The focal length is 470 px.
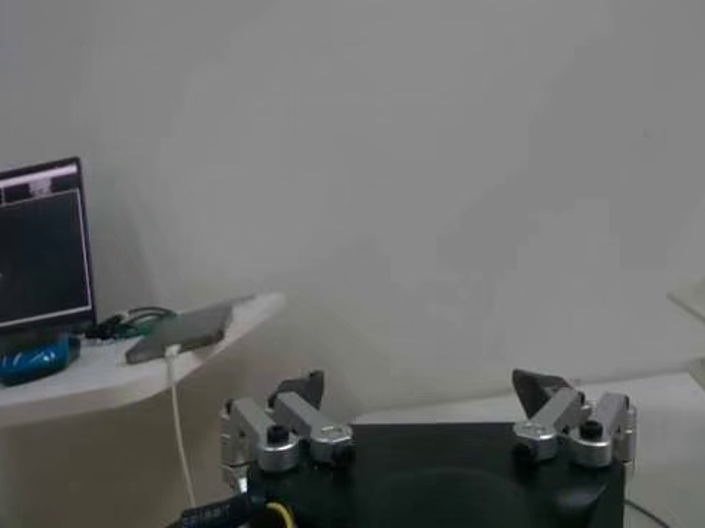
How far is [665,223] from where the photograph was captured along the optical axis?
0.587 m

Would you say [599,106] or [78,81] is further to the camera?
[78,81]

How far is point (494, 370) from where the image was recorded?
0.676 meters

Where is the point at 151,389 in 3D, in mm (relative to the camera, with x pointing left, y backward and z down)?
(151, -370, 95)

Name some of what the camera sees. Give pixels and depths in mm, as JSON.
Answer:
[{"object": "laptop screen", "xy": [7, 257], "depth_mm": 757}]

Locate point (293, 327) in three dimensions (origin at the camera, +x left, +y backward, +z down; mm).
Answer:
(91, -754, 101)

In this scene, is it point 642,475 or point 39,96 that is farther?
point 39,96

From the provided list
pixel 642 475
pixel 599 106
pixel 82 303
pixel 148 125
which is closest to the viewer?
pixel 642 475

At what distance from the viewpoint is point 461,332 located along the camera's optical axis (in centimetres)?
68.1

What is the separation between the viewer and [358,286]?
71.5 centimetres

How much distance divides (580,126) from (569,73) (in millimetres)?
71

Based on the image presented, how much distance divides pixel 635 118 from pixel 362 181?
0.375 m

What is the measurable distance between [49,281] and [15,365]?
1.124ft

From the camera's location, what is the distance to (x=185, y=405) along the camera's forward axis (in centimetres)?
82.9

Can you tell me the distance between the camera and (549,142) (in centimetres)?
61.4

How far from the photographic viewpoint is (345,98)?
68.3 centimetres

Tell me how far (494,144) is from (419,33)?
0.183 metres

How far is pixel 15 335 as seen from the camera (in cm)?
73.9
